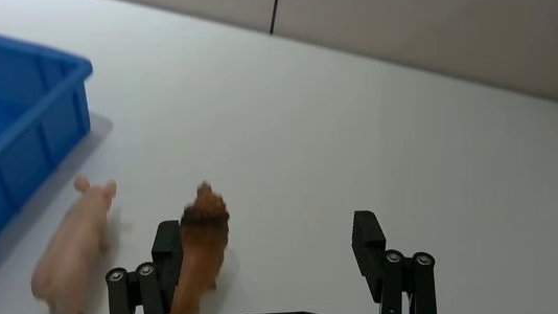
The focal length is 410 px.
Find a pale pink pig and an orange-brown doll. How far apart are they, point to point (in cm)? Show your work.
Pale pink pig: at (63, 269), depth ≈ 24.1 cm
Orange-brown doll: at (205, 221), depth ≈ 26.2 cm
Offset across the image ≈ 8.5 cm
Depth offset = 26.2 - 24.1 = 2.1 cm
Straight-line distance = √(offset across the image² + depth offset²) = √(8.5² + 2.1²) = 8.8 cm
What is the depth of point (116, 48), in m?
0.514
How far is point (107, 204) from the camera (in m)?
0.289
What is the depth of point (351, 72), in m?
0.536
